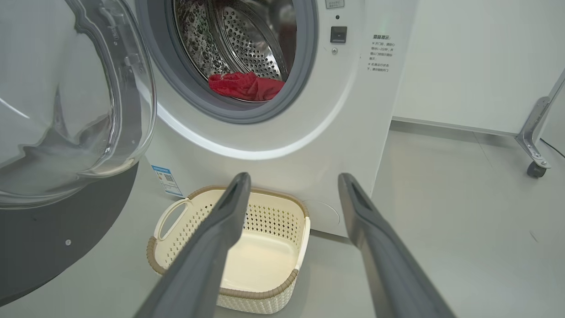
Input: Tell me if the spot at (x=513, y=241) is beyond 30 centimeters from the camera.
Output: yes
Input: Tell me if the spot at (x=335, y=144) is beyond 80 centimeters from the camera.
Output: no
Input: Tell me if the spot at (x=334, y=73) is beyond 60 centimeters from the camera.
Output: no
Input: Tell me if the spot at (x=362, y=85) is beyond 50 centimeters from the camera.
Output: no
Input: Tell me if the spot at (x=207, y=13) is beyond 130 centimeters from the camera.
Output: no
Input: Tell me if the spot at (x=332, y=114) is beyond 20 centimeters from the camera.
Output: yes
